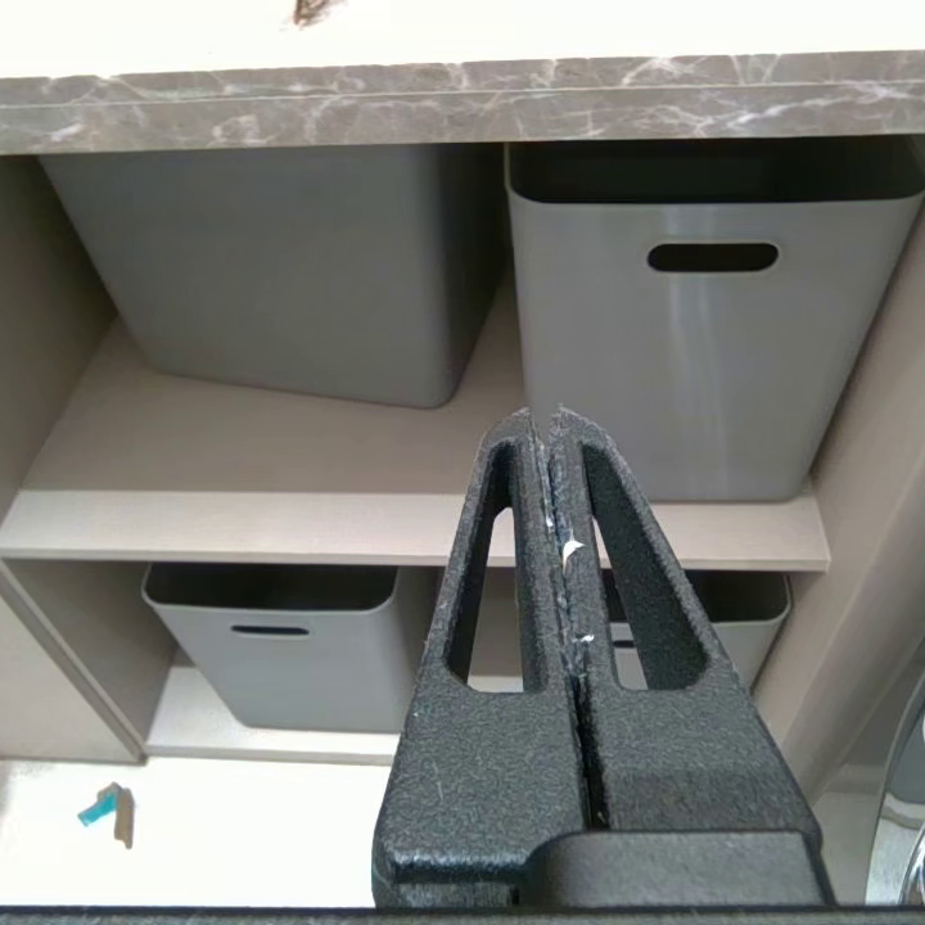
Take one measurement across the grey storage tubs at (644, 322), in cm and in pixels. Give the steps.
True span ≈ 23.5 cm
Edge pixels: (521, 324), (872, 319)
Span in the image = √((872 - 521)² + (324 - 319)²) = 351 px
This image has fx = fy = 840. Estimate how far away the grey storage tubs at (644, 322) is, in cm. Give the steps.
Distance = focal length × true span / span in the image = 840 × 23.5 / 351 = 56.2 cm
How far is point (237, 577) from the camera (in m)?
0.940
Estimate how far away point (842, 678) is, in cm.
72.5
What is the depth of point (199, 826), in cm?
99.2
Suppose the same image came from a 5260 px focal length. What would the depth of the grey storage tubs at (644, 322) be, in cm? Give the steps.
Distance = focal length × true span / span in the image = 5260 × 23.5 / 351 = 352.2 cm
